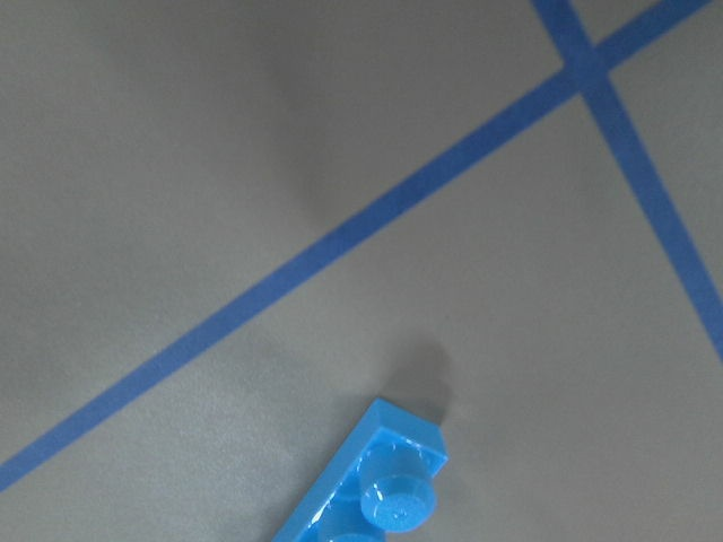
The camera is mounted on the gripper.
Point x=50, y=215 has a depth from the camera of 18 centimeters.
Point x=290, y=191 sits 18 centimeters from the camera.
Looking through the camera, point x=164, y=285 is about 19 centimeters away.
